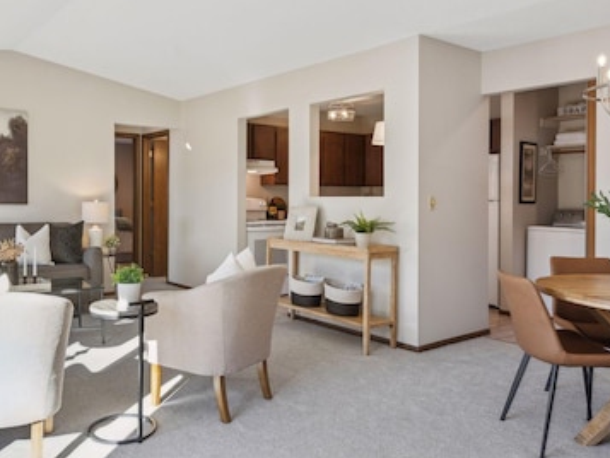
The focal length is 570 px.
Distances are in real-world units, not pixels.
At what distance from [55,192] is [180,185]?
65.8 inches

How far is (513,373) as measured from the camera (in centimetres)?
420

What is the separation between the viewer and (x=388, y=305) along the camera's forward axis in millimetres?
4955

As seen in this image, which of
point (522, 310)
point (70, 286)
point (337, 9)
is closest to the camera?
point (522, 310)

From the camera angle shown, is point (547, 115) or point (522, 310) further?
point (547, 115)

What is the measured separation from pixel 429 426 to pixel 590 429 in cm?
76

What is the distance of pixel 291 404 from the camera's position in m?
3.38

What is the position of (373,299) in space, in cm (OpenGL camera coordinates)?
(58, -62, -511)

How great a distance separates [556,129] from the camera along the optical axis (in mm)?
6675

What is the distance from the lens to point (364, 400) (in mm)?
3514

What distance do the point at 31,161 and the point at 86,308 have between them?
1.90 meters

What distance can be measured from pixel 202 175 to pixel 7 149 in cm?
229

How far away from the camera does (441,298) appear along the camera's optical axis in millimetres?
4909

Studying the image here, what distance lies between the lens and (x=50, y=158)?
6.21 meters

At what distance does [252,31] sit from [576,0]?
2429 millimetres

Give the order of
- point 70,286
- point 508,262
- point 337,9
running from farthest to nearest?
point 508,262 > point 70,286 > point 337,9

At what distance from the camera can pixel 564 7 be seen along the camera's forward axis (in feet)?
13.3

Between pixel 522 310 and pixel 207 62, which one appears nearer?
pixel 522 310

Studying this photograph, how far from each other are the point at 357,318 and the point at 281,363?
34.1 inches

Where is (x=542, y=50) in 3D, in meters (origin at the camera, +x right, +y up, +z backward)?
(1.89, 1.45, -4.80)

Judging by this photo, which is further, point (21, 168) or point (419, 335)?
point (21, 168)

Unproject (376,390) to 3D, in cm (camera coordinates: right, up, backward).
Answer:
(44, -102, -371)

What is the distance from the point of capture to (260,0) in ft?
14.0
